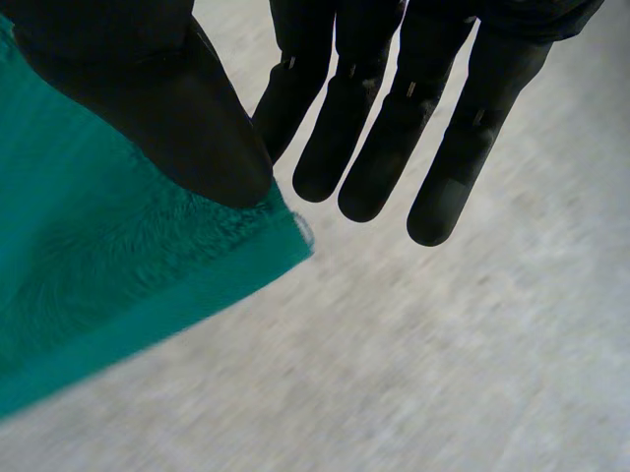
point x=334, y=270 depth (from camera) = 552 millimeters
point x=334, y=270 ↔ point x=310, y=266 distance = 35 millimeters
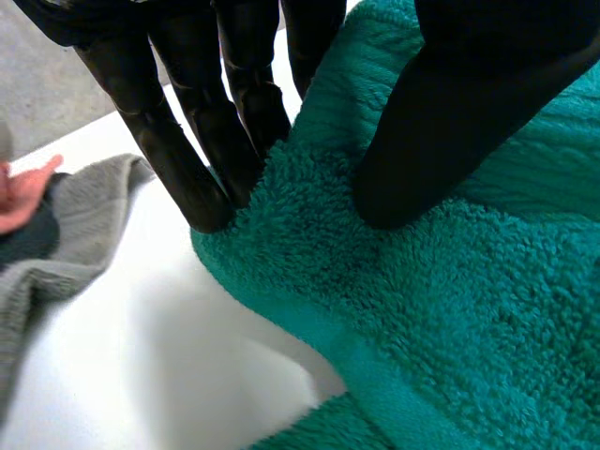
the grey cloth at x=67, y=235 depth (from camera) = 249 millimeters
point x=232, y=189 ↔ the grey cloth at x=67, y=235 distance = 186 millimeters
